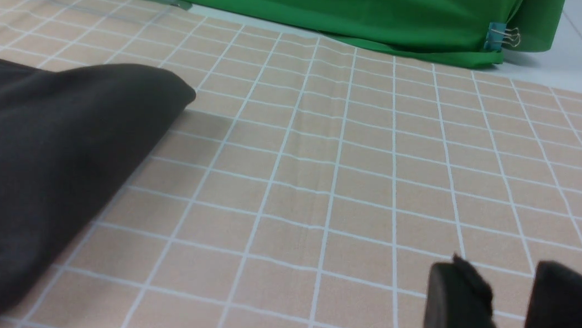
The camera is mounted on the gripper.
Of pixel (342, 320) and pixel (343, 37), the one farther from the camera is pixel (343, 37).
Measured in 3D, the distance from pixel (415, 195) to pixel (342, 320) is 13.9 cm.
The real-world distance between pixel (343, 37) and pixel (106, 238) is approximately 42.2 cm.
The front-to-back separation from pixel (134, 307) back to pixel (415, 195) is 11.0 cm.
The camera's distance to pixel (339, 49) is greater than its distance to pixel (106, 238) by 28.9 cm.
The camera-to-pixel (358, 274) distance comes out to 31.9 cm.
